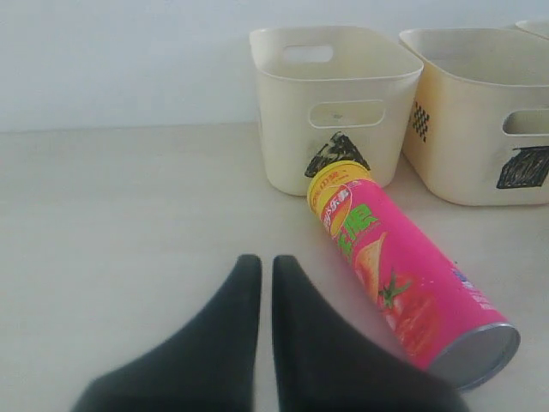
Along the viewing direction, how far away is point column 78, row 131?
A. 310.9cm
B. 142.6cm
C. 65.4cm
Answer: C. 65.4cm
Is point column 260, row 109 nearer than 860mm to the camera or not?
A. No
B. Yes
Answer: B. Yes
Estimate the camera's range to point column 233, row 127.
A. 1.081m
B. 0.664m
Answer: B. 0.664m
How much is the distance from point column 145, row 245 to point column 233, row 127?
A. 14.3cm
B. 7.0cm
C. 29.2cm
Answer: C. 29.2cm
